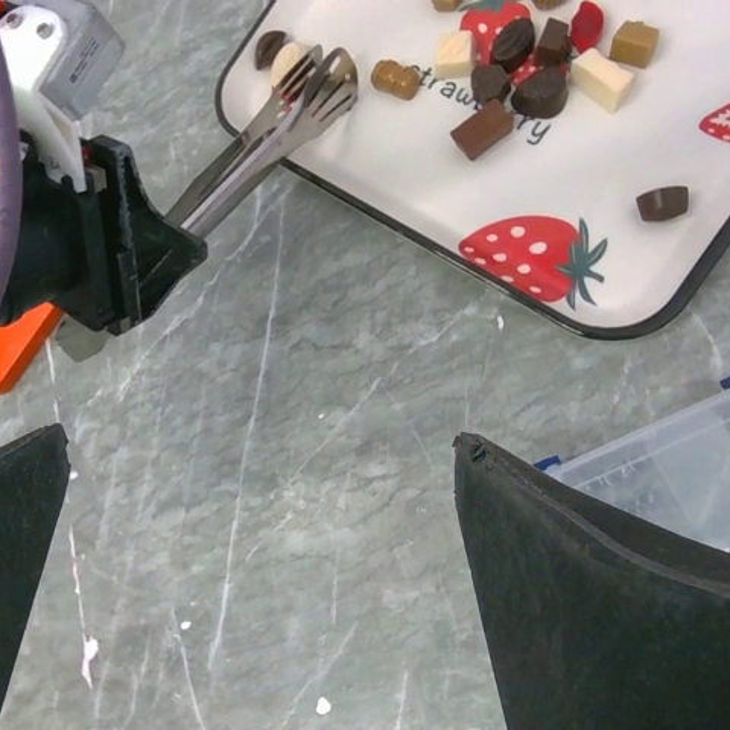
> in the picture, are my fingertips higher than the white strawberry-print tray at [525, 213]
No
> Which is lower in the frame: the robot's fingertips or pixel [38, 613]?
Pixel [38, 613]
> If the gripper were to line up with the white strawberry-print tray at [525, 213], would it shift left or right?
Right
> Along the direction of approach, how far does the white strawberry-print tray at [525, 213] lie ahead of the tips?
~0.258 metres
